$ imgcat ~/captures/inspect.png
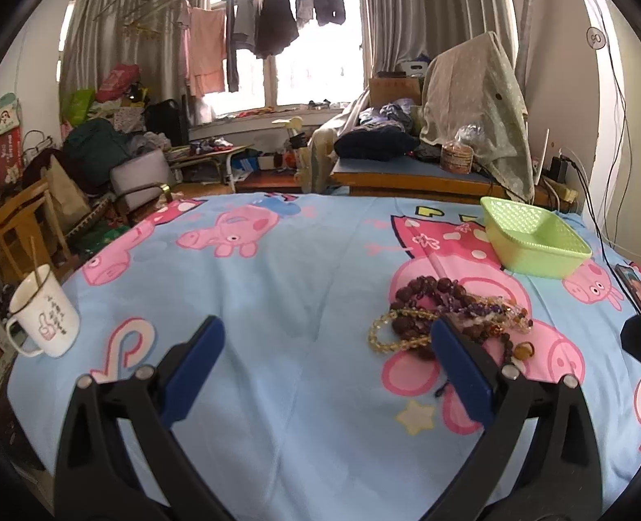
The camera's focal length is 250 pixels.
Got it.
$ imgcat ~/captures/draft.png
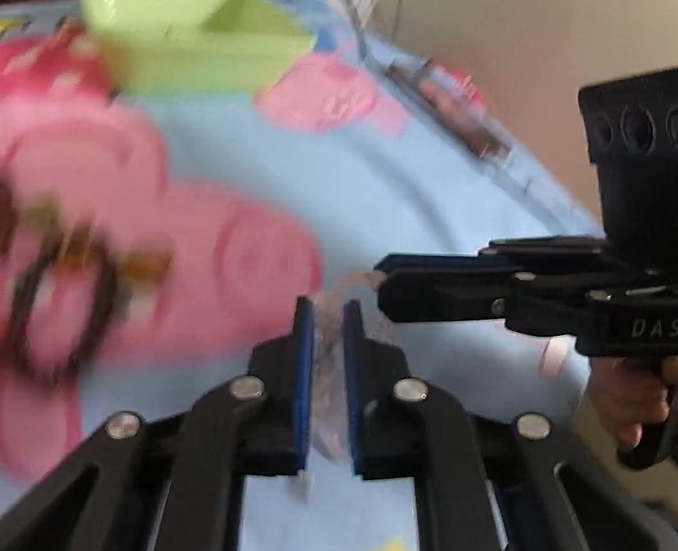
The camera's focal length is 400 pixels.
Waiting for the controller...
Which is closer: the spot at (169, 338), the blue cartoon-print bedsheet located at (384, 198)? the spot at (169, 338)
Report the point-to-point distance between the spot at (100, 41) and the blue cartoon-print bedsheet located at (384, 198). about 213mm
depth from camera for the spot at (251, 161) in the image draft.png about 233mm
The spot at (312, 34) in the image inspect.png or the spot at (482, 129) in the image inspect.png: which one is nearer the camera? the spot at (482, 129) in the image inspect.png
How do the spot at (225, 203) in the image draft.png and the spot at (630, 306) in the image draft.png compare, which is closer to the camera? the spot at (630, 306) in the image draft.png
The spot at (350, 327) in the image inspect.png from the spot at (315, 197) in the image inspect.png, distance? about 338mm
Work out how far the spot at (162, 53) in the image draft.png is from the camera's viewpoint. about 196mm
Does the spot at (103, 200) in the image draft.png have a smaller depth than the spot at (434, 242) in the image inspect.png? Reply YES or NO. YES
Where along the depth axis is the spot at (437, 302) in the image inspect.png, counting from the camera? about 237mm
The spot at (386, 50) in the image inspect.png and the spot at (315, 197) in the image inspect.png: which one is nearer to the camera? the spot at (315, 197) in the image inspect.png
